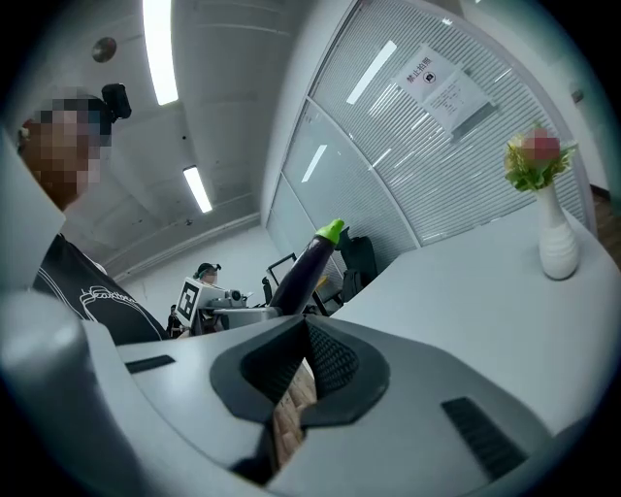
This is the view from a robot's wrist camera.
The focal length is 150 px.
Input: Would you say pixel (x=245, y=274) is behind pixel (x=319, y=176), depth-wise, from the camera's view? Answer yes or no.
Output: Yes.
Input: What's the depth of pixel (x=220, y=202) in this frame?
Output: 3.80 m.
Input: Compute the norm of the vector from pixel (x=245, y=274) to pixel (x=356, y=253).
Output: 3.29 m.
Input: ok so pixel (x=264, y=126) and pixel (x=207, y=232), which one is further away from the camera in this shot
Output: Pixel (x=207, y=232).
